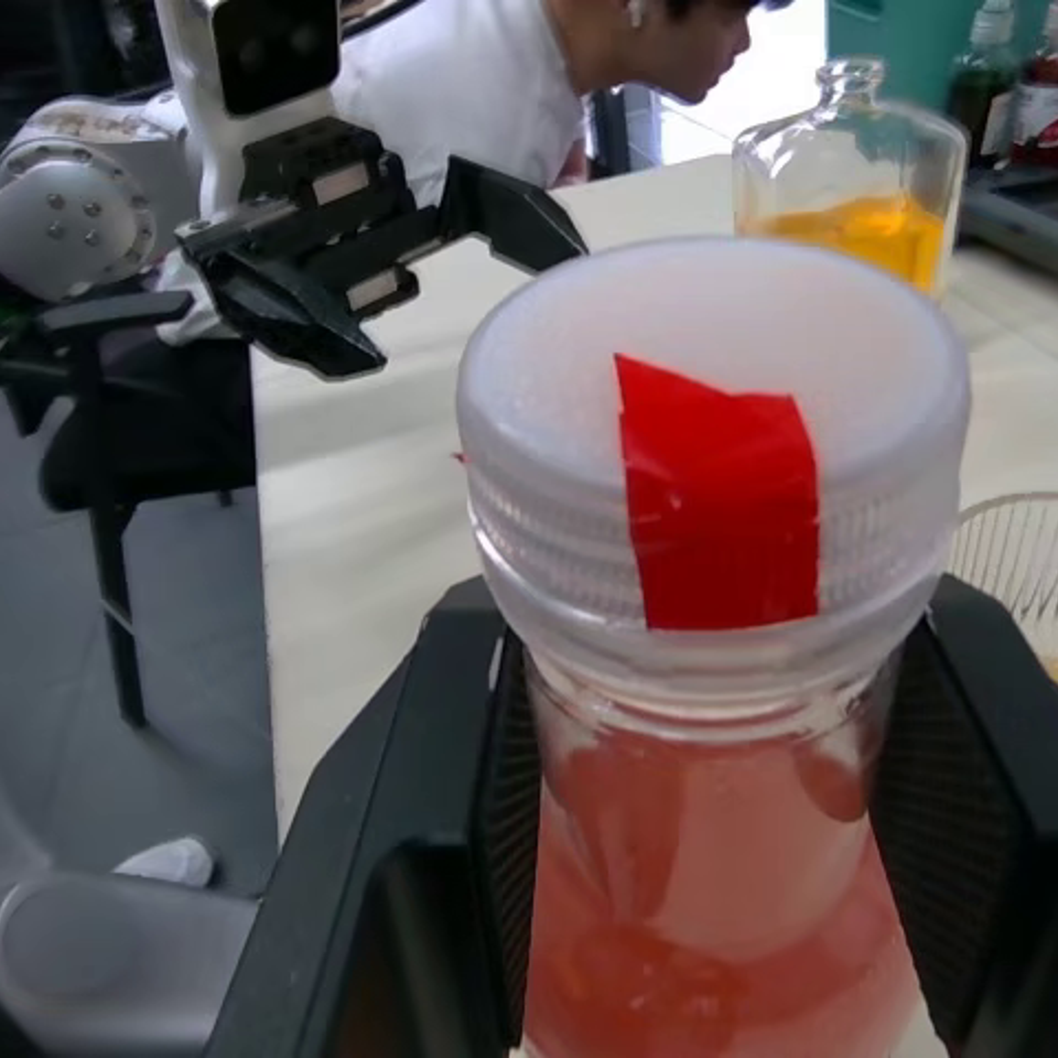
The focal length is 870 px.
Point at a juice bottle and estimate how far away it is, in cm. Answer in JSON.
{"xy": [856, 177], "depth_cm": 37.4}
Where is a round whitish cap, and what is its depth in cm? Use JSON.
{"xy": [748, 318], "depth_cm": 7.0}
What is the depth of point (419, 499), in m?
0.39
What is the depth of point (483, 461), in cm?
6.2
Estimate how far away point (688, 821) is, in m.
0.07
